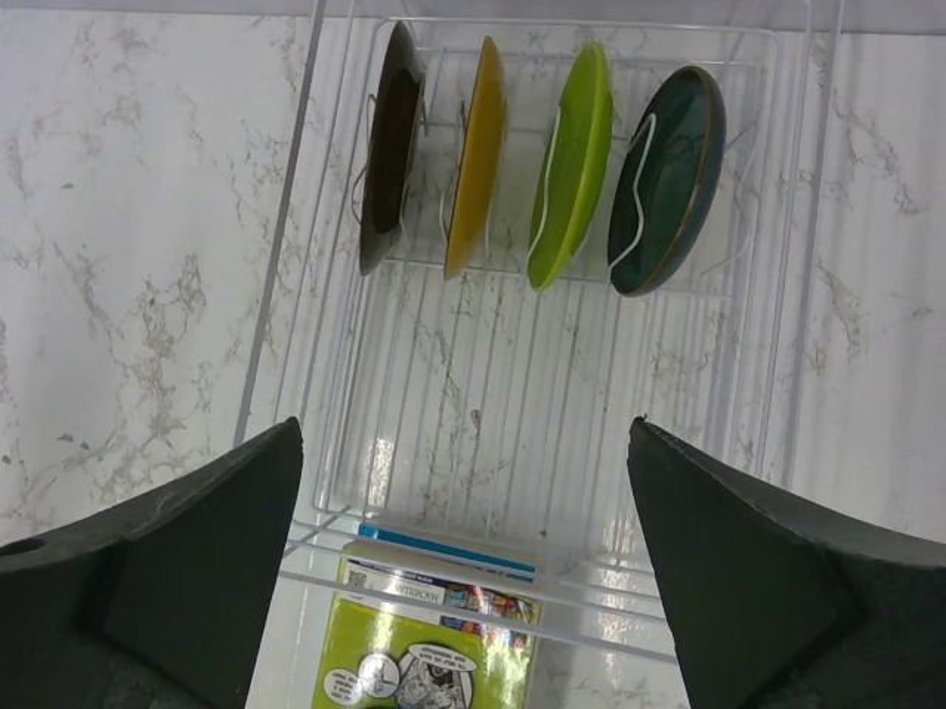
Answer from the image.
Which way, and how far, should the hand shift sideways to be centered on the lime plate located at x=574, y=149 (cm)?
Answer:
6.0 centimeters to the right.
How far the fingers are from the rack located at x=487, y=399 (cm)?
Answer:
Around 28.4 centimeters.
How far ahead of the fingertips, in the direction they point, is the teal plate located at x=665, y=177 (cm)?
Answer:
Around 21.7 centimeters.
How far ahead of the fingertips is the golden plate located at x=475, y=155, measured along the gripper's pointing direction (cm)?
Answer:
Around 19.6 centimeters.
